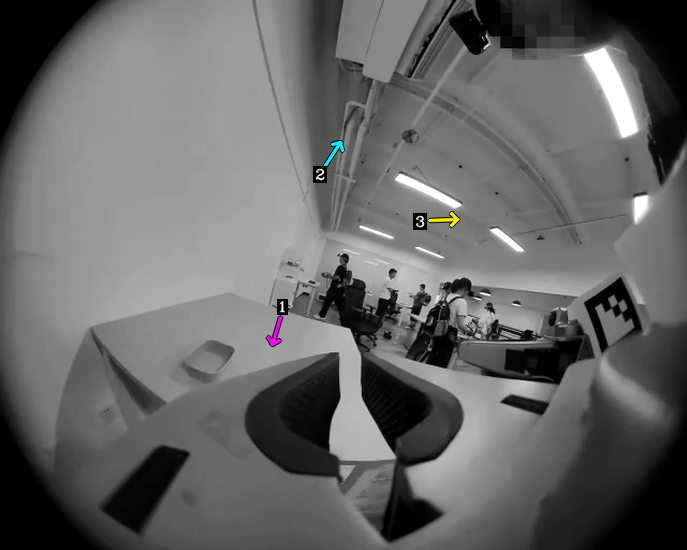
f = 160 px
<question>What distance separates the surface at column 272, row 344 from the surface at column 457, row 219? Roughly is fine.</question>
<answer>5.1 m</answer>
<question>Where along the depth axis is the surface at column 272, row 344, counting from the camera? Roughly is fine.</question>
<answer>0.7 m</answer>
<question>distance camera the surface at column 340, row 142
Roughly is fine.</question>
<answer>1.7 m</answer>
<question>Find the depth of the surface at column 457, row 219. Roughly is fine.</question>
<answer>3.9 m</answer>
